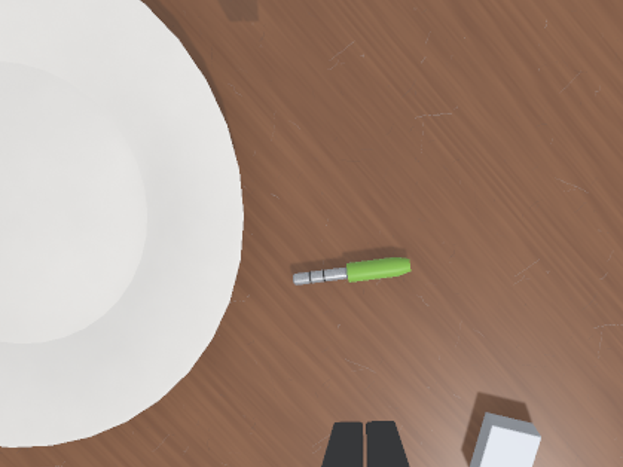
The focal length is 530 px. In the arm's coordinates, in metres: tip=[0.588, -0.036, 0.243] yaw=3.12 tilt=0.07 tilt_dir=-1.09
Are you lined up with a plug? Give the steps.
Plug: at (357, 271)
Going straight down, the gripper lands at: (372, 295)
Error right in the picture ≈ -0.008 m
Error up in the picture ≈ 0.016 m
Picture right, in the arm's axes = (cos(yaw), sin(yaw)) = (cos(3.12), sin(3.12)) = (-1.000, 0.022)
Picture up, in the arm's axes = (-sin(yaw), cos(yaw)) = (-0.022, -1.000)
Move = error right × picture right + error up × picture up = -0.008 × (-1.000, 0.022) + 0.016 × (-0.022, -1.000) = (0.008, -0.016) m
Target = tip + move = (0.588, -0.036) + (0.008, -0.016) = (0.596, -0.052) m
Distance to move = √(0.008² + (-0.016)²) = 0.018 m
Lined up (within 0.02 m)? 0.018 < 0.02, so yes
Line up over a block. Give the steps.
Block: at (504, 454)
Going straight down, the gripper lands at: (372, 295)
Error right in the picture ≈ 0.071 m
Error up in the picture ≈ -0.085 m
Picture right, in the arm's axes = (cos(yaw), sin(yaw)) = (cos(3.12), sin(3.12)) = (-1.000, 0.022)
Picture up, in the arm's axes = (-sin(yaw), cos(yaw)) = (-0.022, -1.000)
Move = error right × picture right + error up × picture up = 0.071 × (-1.000, 0.022) + (-0.085) × (-0.022, -1.000) = (-0.069, 0.087) m
Target = tip + move = (0.588, -0.036) + (-0.069, 0.087) = (0.519, 0.051) m
Distance to move = √((-0.069)² + 0.087²) = 0.111 m
Lined up to begin with (within 0.02 m)? 0.111 ≥ 0.02, so no
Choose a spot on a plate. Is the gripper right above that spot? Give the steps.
Plate: at (45, 195)
Going straight down, the gripper lands at: (372, 295)
Error right in the picture ≈ -0.176 m
Error up in the picture ≈ 0.058 m
Picture right, in the arm's axes = (cos(yaw), sin(yaw)) = (cos(3.12), sin(3.12)) = (-1.000, 0.022)
Picture up, in the arm's axes = (-sin(yaw), cos(yaw)) = (-0.022, -1.000)
Move = error right × picture right + error up × picture up = -0.176 × (-1.000, 0.022) + 0.058 × (-0.022, -1.000) = (0.175, -0.062) m
Target = tip + move = (0.588, -0.036) + (0.175, -0.062) = (0.763, -0.098) m
Distance to move = √(0.175² + (-0.062)²) = 0.186 m
Lined up (within 0.02 m)? 0.186 ≥ 0.02, so no
